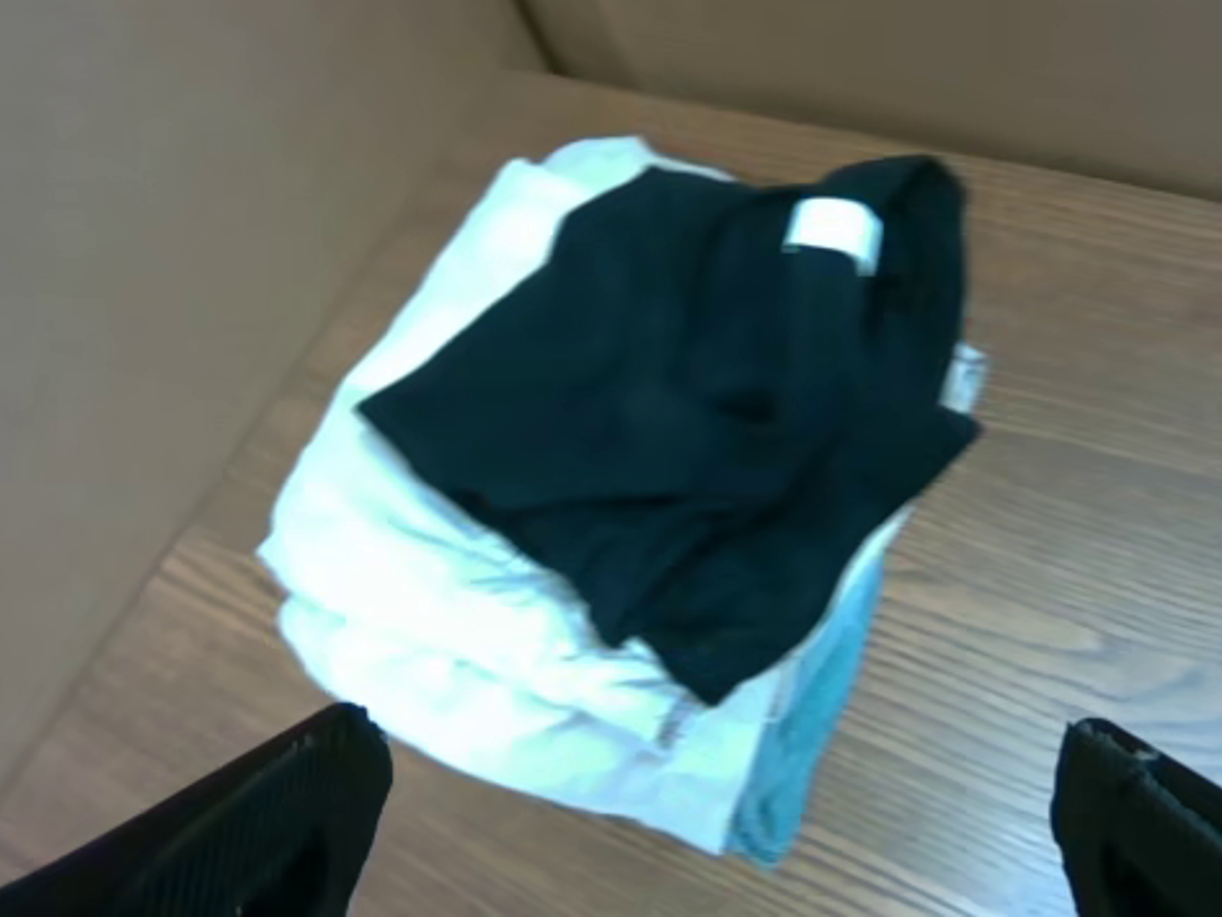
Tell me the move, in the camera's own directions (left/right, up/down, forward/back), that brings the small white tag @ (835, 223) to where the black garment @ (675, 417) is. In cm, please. left by 5.6 cm; down by 7.3 cm; back by 4.4 cm
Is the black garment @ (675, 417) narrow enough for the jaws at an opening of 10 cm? no
